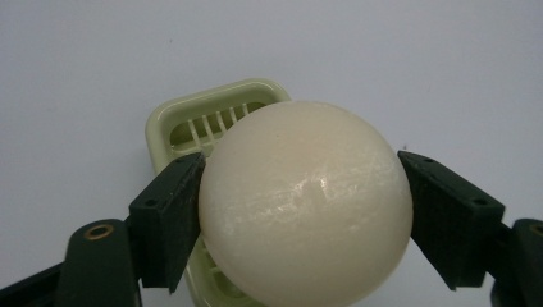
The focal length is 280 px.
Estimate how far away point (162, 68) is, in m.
0.21
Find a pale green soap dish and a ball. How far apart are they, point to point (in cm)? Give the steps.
Pale green soap dish: pixel (188, 123), depth ≈ 16.5 cm
Ball: pixel (306, 206), depth ≈ 7.2 cm
Difference across the image ≈ 6.6 cm
Depth difference = 16.5 - 7.2 = 9.3 cm
Straight-line distance = √(difference across the image² + depth difference²) = √(6.6² + 9.3²) = 11.4 cm
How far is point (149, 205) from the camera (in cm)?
6.7
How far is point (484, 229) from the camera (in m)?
0.07
